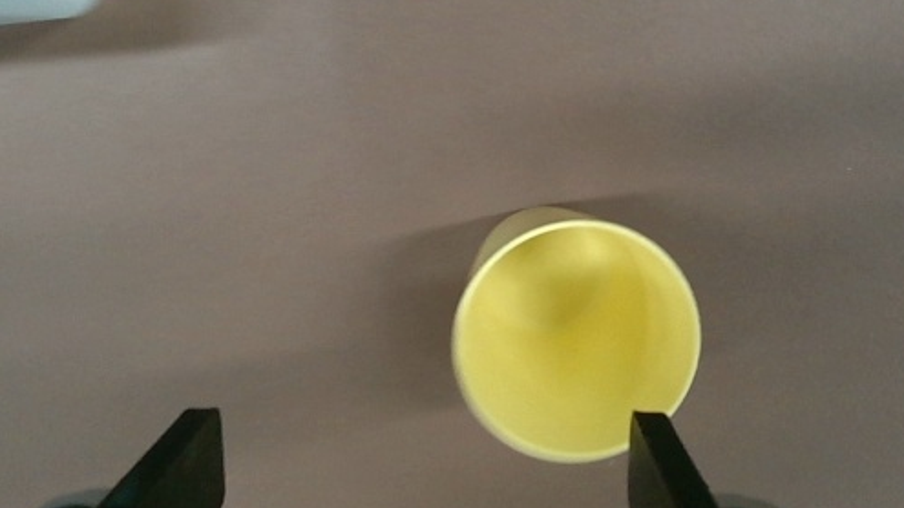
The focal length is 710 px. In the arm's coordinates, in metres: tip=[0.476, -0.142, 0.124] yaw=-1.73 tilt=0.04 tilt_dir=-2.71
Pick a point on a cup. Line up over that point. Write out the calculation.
Cup: at (576, 337)
Going straight down, the gripper lands at: (438, 297)
Error right in the picture: about 0.055 m
Error up in the picture: about -0.014 m
Picture right, in the arm's axes = (cos(yaw), sin(yaw)) = (cos(-1.73), sin(-1.73)) = (-0.159, -0.987)
Picture up, in the arm's axes = (-sin(yaw), cos(yaw)) = (0.987, -0.159)
Move = error right * picture right + error up * picture up = 0.055 * (-0.159, -0.987) + (-0.014) * (0.987, -0.159) = (-0.023, -0.052) m
Goal = tip + move = (0.476, -0.142) + (-0.023, -0.052) = (0.453, -0.194) m
Distance to move = sqrt((-0.023)^2 + (-0.052)^2) = 0.057 m
Already lined up (within 0.02 m)? 0.057 >= 0.02, so no
